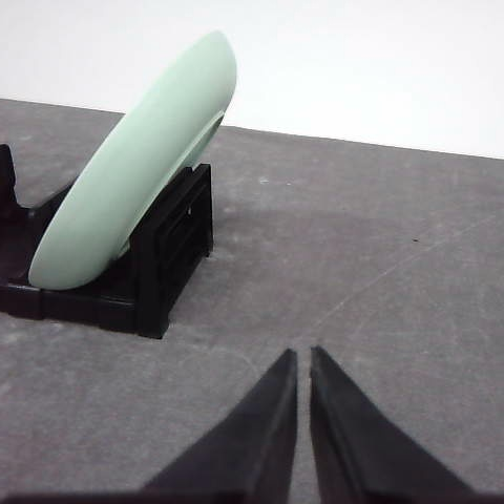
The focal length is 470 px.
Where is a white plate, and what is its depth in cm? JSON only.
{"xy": [162, 137], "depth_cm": 23.2}
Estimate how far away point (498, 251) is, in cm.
44.4
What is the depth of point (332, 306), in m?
0.350
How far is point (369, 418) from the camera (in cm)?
8.7
